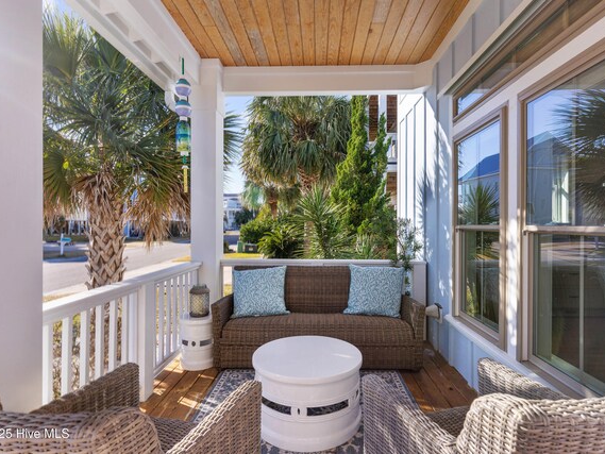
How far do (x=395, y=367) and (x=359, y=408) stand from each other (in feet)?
2.73

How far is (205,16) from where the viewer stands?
9.03 feet

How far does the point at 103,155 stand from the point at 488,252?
10.6ft

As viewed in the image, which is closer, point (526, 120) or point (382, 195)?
point (526, 120)

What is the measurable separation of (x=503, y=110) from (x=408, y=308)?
1.71m

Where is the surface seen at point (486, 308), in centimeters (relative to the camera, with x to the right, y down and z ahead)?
(138, 61, 248)

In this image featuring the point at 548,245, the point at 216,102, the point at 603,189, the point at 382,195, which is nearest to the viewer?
the point at 603,189

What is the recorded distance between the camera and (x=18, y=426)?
2.23ft

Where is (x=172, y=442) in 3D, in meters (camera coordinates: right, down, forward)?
(-0.48, 0.81, 1.28)

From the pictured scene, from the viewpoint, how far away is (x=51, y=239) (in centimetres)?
393

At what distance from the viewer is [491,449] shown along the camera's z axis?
77 cm

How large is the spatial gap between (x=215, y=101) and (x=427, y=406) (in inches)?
132

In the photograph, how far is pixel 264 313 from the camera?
3.04 meters

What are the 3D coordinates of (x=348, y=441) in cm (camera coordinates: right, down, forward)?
(27, 123, 193)

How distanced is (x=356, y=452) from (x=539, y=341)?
47.5 inches

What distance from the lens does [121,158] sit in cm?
299

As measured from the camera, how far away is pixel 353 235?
5.03m

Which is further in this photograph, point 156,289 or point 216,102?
point 216,102

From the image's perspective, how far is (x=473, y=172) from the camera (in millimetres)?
2672

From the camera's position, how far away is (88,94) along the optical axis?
2895 millimetres

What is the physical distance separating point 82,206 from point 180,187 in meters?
0.84

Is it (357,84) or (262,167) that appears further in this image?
(262,167)

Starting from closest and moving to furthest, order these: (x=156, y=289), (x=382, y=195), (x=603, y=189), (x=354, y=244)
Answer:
(x=603, y=189) < (x=156, y=289) < (x=354, y=244) < (x=382, y=195)
